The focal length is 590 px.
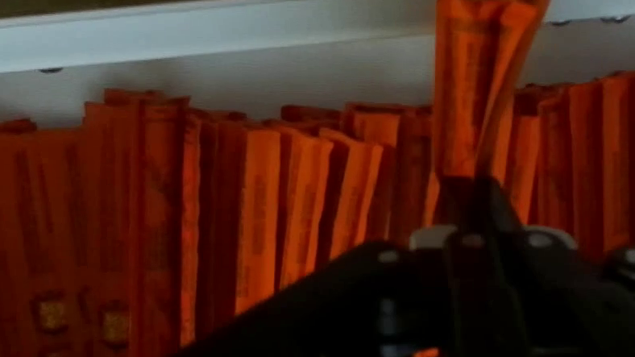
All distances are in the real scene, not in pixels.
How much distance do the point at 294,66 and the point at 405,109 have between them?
2.02 inches

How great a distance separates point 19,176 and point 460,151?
0.19 metres

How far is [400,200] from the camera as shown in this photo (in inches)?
9.11

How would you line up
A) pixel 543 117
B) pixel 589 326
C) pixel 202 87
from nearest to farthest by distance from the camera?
pixel 589 326
pixel 543 117
pixel 202 87

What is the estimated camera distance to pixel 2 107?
26.2cm

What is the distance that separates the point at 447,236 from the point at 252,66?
0.14 m

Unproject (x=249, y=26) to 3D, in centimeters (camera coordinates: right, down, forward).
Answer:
(-1.8, -4.0, 15.4)

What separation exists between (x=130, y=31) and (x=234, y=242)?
108mm

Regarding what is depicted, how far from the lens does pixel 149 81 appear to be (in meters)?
0.25

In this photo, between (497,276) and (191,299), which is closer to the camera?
(497,276)

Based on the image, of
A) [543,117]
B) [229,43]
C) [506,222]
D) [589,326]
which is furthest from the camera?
[543,117]

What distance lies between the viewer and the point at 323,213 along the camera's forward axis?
23.2 centimetres

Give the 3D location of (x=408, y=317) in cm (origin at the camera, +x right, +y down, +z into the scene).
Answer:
(1.9, 2.9, 12.2)

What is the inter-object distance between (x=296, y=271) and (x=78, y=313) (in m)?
0.11

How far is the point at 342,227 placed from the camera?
0.749ft

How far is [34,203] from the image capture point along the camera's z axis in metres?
0.26

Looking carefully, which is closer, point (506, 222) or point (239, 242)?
point (506, 222)

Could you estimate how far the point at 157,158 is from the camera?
0.779 ft

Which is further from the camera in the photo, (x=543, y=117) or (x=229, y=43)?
(x=543, y=117)

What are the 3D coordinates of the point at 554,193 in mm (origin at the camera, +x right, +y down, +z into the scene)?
(91, 6, 222)

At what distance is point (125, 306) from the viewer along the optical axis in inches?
10.32

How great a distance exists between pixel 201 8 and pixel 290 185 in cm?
9.8

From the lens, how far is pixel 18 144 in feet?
0.84
